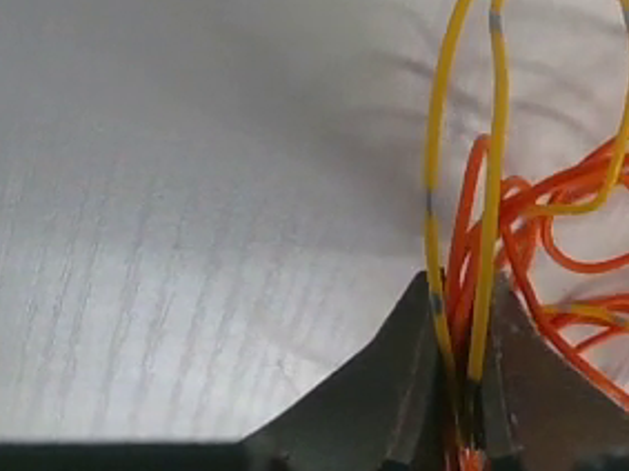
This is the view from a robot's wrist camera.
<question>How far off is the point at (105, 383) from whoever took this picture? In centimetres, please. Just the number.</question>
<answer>16.7</answer>
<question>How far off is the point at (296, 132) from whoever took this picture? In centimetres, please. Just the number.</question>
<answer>14.3</answer>
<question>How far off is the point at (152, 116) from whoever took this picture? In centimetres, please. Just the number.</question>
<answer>13.8</answer>
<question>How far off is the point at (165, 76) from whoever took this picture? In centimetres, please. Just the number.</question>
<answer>13.4</answer>
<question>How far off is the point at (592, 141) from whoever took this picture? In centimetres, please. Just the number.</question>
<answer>15.1</answer>
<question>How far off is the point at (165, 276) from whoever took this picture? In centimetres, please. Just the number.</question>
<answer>15.5</answer>
